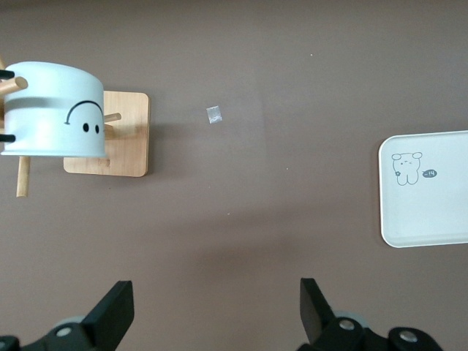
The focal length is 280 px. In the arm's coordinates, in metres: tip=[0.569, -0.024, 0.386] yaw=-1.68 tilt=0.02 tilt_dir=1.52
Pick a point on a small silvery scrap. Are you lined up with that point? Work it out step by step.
Small silvery scrap: at (214, 115)
Where the gripper would land: (235, 192)
Error right in the picture ≈ -0.036 m
Error up in the picture ≈ 0.149 m
Picture right, in the arm's axes = (cos(yaw), sin(yaw)) = (cos(-1.68), sin(-1.68)) = (-0.109, -0.994)
Picture up, in the arm's axes = (-sin(yaw), cos(yaw)) = (0.994, -0.109)
Move = error right × picture right + error up × picture up = -0.036 × (-0.109, -0.994) + 0.149 × (0.994, -0.109) = (0.152, 0.020) m
New position = tip + move = (0.569, -0.024) + (0.152, 0.020) = (0.721, -0.004) m
Length of the move = √(0.152² + 0.020²) = 0.153 m
Lined up (within 0.02 m)? 0.153 ≥ 0.02, so no
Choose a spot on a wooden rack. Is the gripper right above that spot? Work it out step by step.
Wooden rack: at (129, 146)
Where the gripper would land: (235, 192)
Error right in the picture ≈ -0.202 m
Error up in the picture ≈ 0.093 m
Picture right, in the arm's axes = (cos(yaw), sin(yaw)) = (cos(-1.68), sin(-1.68)) = (-0.109, -0.994)
Picture up, in the arm's axes = (-sin(yaw), cos(yaw)) = (0.994, -0.109)
Move = error right × picture right + error up × picture up = -0.202 × (-0.109, -0.994) + 0.093 × (0.994, -0.109) = (0.114, 0.191) m
New position = tip + move = (0.569, -0.024) + (0.114, 0.191) = (0.683, 0.167) m
Length of the move = √(0.114² + 0.191²) = 0.222 m
Lined up (within 0.02 m)? 0.222 ≥ 0.02, so no
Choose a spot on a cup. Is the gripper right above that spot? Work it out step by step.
Cup: at (55, 110)
Where the gripper would land: (235, 192)
Error right in the picture ≈ -0.163 m
Error up in the picture ≈ 0.121 m
Picture right, in the arm's axes = (cos(yaw), sin(yaw)) = (cos(-1.68), sin(-1.68)) = (-0.109, -0.994)
Picture up, in the arm's axes = (-sin(yaw), cos(yaw)) = (0.994, -0.109)
Move = error right × picture right + error up × picture up = -0.163 × (-0.109, -0.994) + 0.121 × (0.994, -0.109) = (0.138, 0.149) m
New position = tip + move = (0.569, -0.024) + (0.138, 0.149) = (0.707, 0.125) m
Length of the move = √(0.138² + 0.149²) = 0.203 m
Lined up (within 0.02 m)? 0.203 ≥ 0.02, so no
